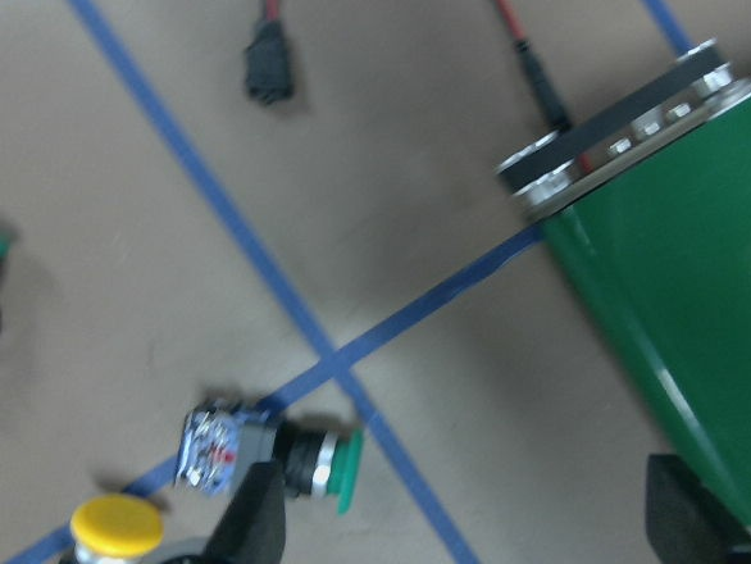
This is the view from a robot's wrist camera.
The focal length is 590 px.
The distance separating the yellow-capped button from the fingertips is 181 mm.
